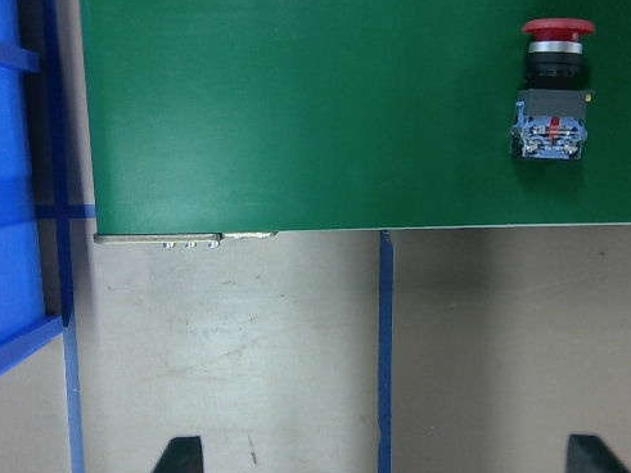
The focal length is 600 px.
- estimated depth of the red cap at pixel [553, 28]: 343 millimeters.
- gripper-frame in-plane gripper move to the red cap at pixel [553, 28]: Right: 106 millimeters and up: 154 millimeters.
